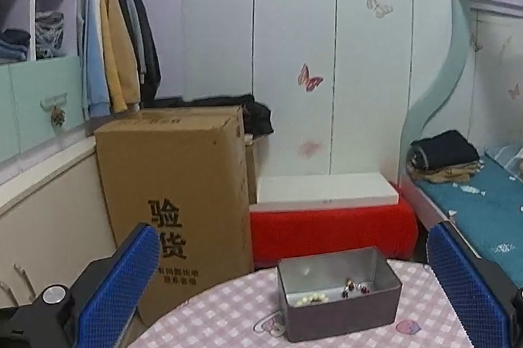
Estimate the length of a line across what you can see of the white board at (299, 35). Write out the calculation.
True size ≈ 38.9 cm
Edges: (254, 34), (334, 36)
Apparent size = sqrt((334 - 254)^2 + (36 - 34)^2) = 80 px
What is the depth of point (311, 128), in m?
1.72
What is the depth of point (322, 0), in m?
1.56
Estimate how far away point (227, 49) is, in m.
1.59
